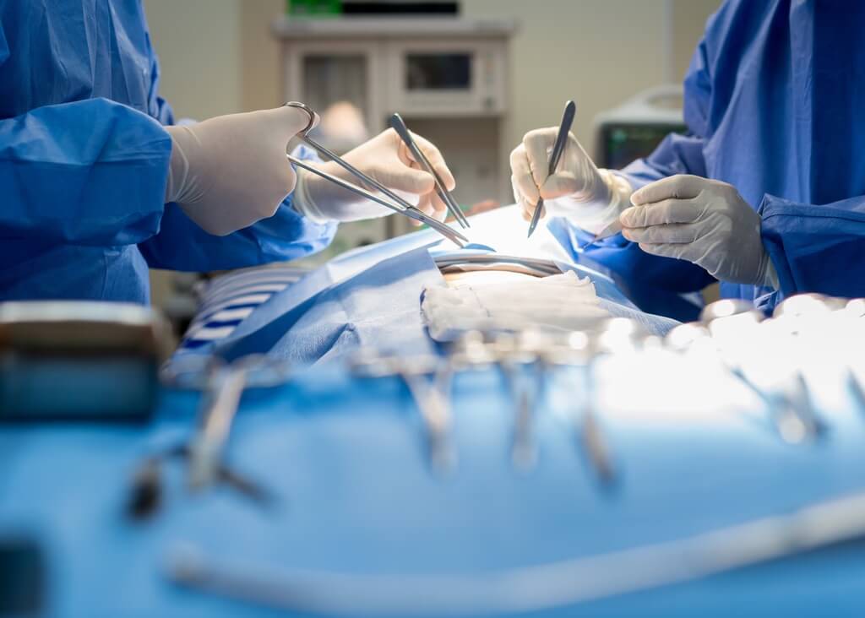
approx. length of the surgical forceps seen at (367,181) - 168mm
